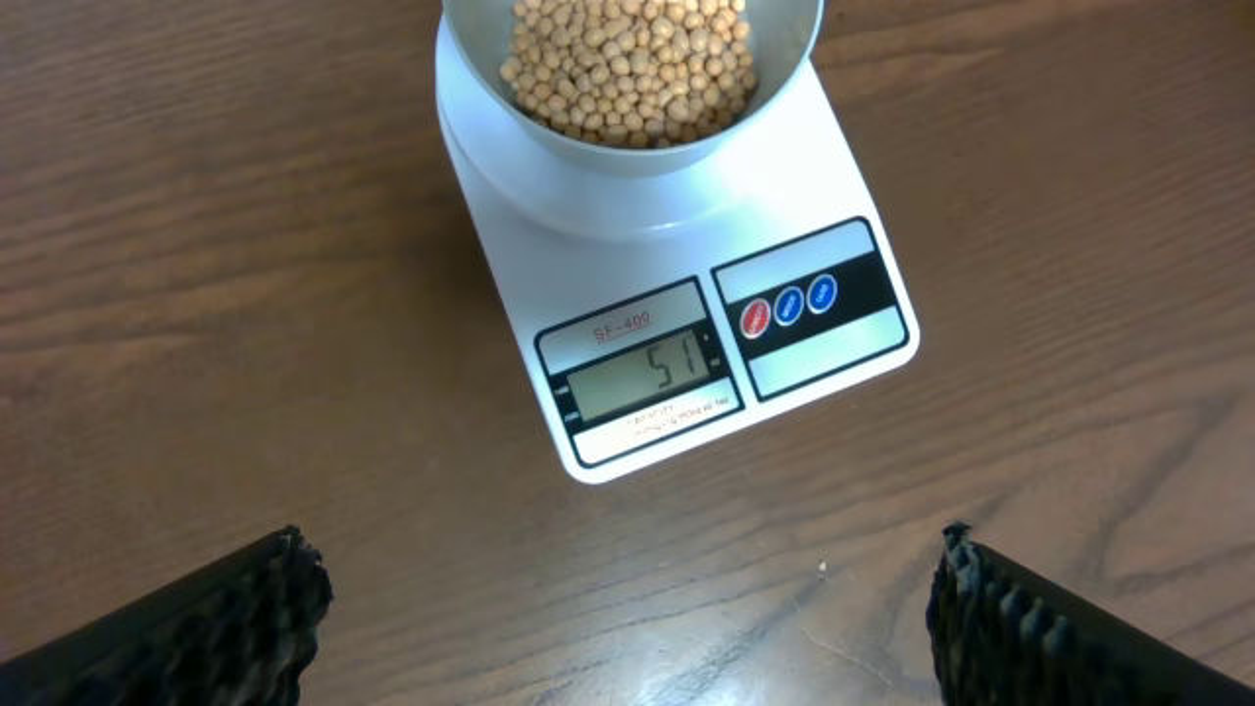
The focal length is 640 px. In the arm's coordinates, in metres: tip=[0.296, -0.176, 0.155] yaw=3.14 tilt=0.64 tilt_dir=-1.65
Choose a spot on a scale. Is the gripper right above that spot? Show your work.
Scale: pixel (667, 295)
Going straight down, the gripper lands at: (608, 510)
Gap right in the picture ≈ 0.022 m
Gap up in the picture ≈ 0.084 m
Picture right, in the arm's axes = (cos(yaw), sin(yaw)) = (cos(3.14), sin(3.14)) = (-1.000, 0.002)
Picture up, in the arm's axes = (-sin(yaw), cos(yaw)) = (-0.002, -1.000)
Move = gap right * picture right + gap up * picture up = 0.022 * (-1.000, 0.002) + 0.084 * (-0.002, -1.000) = (-0.022, -0.084) m
New position = tip + move = (0.296, -0.176) + (-0.022, -0.084) = (0.274, -0.260) m
Distance to move = sqrt((-0.022)^2 + (-0.084)^2) = 0.087 m
Lined up (within 0.02 m)? 0.087 >= 0.02, so no
